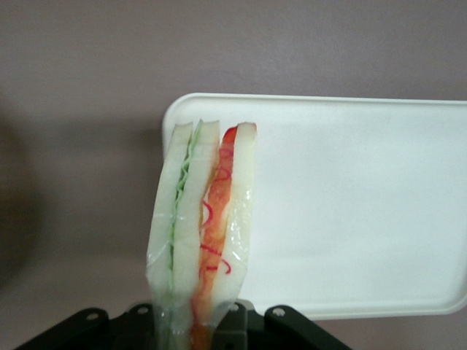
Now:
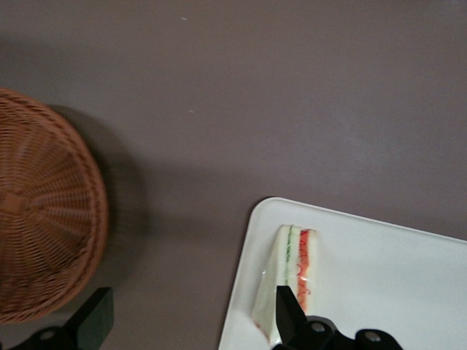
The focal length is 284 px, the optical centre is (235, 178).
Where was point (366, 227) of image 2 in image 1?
[323, 110]
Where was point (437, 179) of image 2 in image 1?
[409, 20]
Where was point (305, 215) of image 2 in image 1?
[238, 110]
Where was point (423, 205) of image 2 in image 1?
[393, 65]
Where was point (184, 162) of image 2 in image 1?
[49, 69]
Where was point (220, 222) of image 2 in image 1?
[128, 144]
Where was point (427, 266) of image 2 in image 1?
[404, 145]
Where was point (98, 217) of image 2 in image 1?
out of view
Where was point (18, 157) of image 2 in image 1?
out of view
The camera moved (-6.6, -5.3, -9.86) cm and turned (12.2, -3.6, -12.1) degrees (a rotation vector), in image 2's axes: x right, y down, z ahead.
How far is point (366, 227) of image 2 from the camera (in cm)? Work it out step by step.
In image 1: (323, 110)
Lens distortion: small
Without the rotation = (323, 110) rotated by (-12.2, 3.6, 12.1) degrees = (347, 192)
Shift in y = 192 - 227 = -35 px
Pixels from centre = 192 - 178 = 14 px
Depth = (focal length * move down - pixels from centre * move ahead) / shift = (284 * (-5.3) - 14 * (-9.86)) / (-35) = (-1505.2 - (-138.04)) / (-35) = -1367.16 / (-35) = 39.1 cm
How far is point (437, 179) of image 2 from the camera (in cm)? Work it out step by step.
In image 1: (409, 20)
Lens distortion: small
Without the rotation = (409, 20) rotated by (-12.2, 3.6, 12.1) degrees = (442, 125)
Shift in y = 125 - 179 = -54 px
Pixels from centre = 125 - 178 = -53 px
Depth = (focal length * move down - pixels from centre * move ahead) / shift = (284 * (-5.3) - (-53) * (-9.86)) / (-54) = (-1505.2 - 522.58) / (-54) = -2027.78 / (-54) = 37.6 cm
